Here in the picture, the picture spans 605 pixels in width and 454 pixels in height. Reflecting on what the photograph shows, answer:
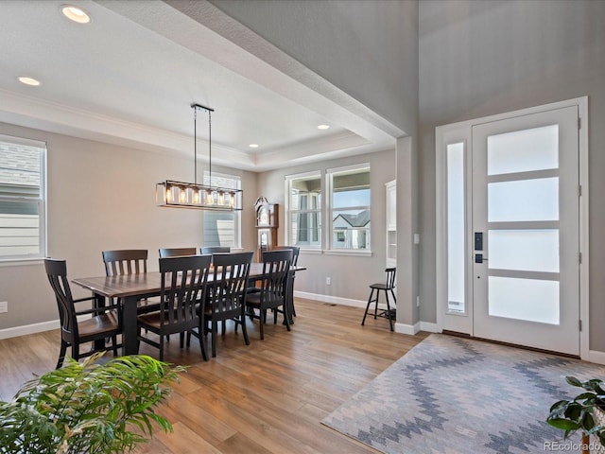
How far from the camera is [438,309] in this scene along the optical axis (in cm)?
383

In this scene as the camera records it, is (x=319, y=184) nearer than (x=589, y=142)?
No

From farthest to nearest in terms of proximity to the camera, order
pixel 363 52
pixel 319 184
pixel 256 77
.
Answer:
pixel 319 184 > pixel 363 52 > pixel 256 77

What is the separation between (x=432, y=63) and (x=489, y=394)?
3728mm

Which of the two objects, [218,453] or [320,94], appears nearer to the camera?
[218,453]

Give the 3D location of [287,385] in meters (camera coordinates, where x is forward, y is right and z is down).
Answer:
(2.54, -0.12, 1.30)

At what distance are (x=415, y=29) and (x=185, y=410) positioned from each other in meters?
4.81

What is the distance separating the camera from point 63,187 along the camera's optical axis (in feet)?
13.7

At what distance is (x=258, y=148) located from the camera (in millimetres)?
5789

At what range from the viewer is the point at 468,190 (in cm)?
363

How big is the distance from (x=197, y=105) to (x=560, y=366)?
4.69 meters

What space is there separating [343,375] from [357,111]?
2.41 metres

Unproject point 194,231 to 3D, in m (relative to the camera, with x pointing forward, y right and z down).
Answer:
(5.62, -1.97, 0.08)

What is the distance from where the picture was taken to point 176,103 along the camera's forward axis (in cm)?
373

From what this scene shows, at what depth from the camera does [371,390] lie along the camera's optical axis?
244 cm

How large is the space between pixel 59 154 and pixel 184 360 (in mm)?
3312

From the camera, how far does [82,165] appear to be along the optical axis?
171 inches

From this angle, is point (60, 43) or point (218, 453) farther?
point (60, 43)

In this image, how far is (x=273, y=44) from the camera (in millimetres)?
1909

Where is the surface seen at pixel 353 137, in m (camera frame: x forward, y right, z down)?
(4.82, 0.79, -1.40)

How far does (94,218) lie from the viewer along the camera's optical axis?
4426 millimetres

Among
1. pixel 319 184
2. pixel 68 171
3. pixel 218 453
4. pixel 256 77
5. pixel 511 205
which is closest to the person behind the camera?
pixel 218 453

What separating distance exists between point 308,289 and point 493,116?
396cm
